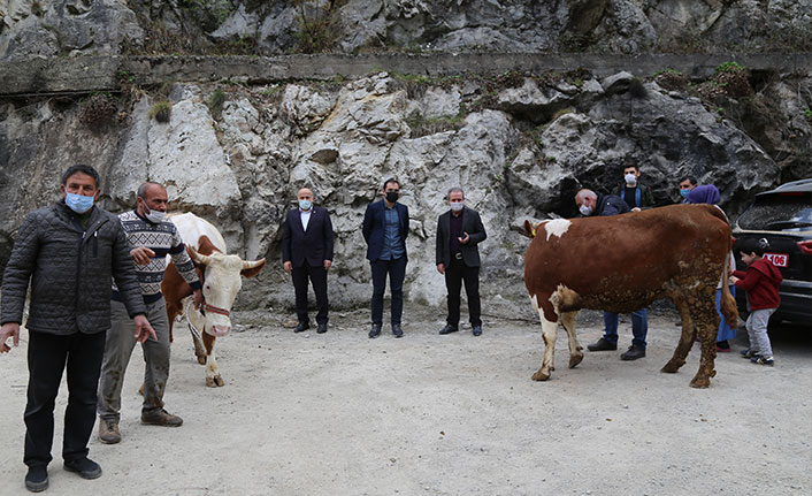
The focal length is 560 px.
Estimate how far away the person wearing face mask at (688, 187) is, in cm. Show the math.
Opposite edges: (695, 179), (680, 202)
Real span: about 35.6 cm
Apparent span = sqrt((695 - 680)^2 + (202 - 179)^2) = 27 px
Distance = focal length * real span / apparent span = 560 * 35.6 / 27 = 738.4 cm
